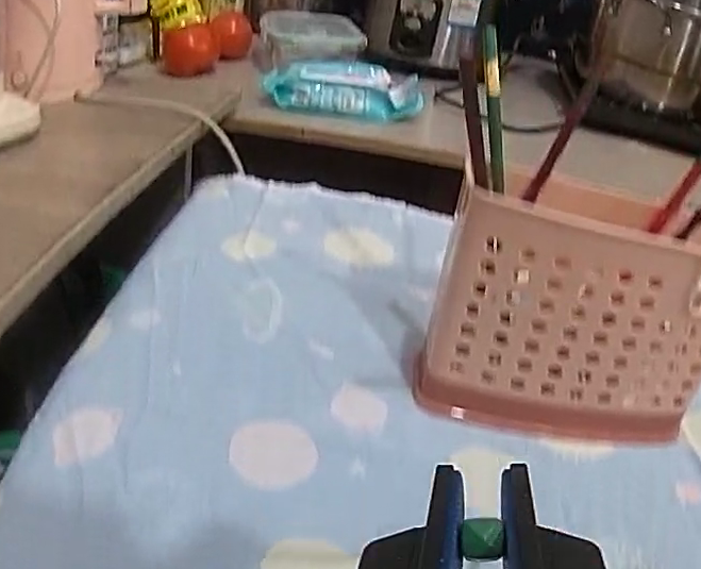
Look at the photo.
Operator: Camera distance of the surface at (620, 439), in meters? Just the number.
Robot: 0.392
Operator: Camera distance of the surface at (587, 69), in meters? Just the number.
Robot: 0.940
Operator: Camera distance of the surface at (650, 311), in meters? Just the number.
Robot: 0.346
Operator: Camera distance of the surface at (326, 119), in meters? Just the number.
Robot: 0.784
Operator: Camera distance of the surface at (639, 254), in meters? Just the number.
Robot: 0.327
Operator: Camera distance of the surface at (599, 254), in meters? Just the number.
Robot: 0.331
